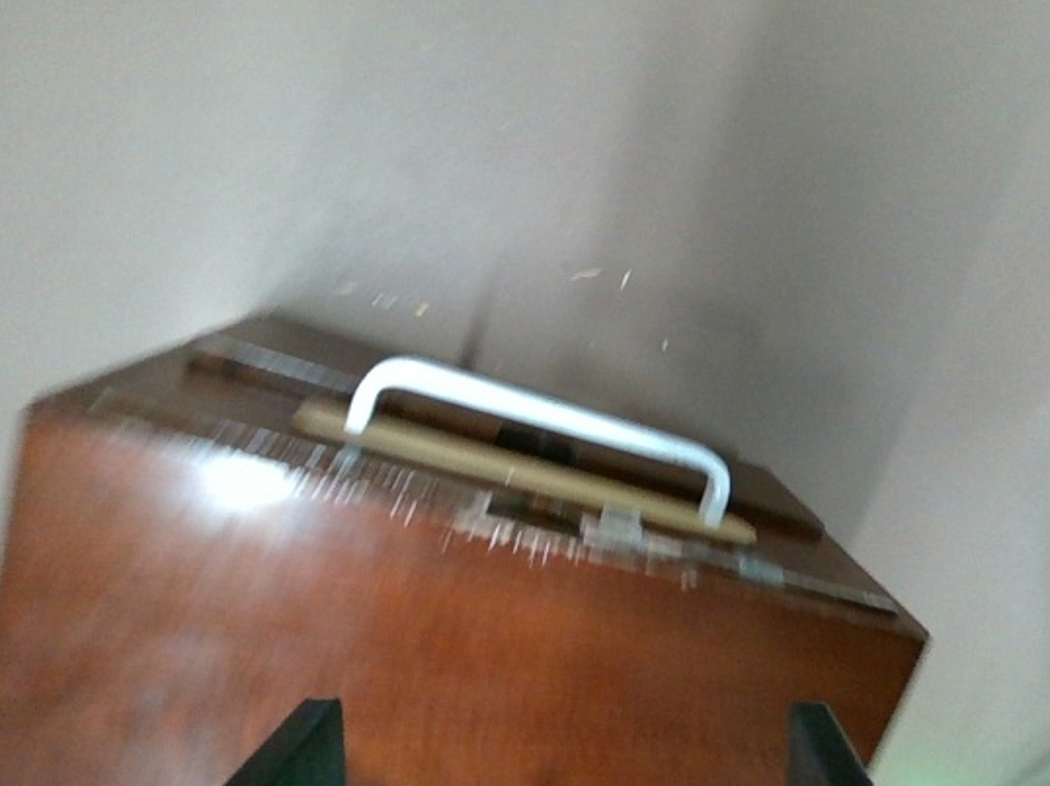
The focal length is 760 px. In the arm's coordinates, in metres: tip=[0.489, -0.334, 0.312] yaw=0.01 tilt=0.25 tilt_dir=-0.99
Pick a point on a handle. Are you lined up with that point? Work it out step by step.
Handle: at (543, 424)
Going straight down, the gripper lands at: (537, 476)
Error right in the picture ≈ 0.003 m
Error up in the picture ≈ 0.019 m
Picture right, in the arm's axes = (cos(yaw), sin(yaw)) = (cos(0.01), sin(0.01)) = (1.000, 0.010)
Picture up, in the arm's axes = (-sin(yaw), cos(yaw)) = (-0.010, 1.000)
Move = error right × picture right + error up × picture up = 0.003 × (1.000, 0.010) + 0.019 × (-0.010, 1.000) = (0.003, 0.019) m
New position = tip + move = (0.489, -0.334) + (0.003, 0.019) = (0.492, -0.315) m
Distance to move = √(0.003² + 0.019²) = 0.019 m
Lined up (within 0.02 m)? 0.019 < 0.02, so yes
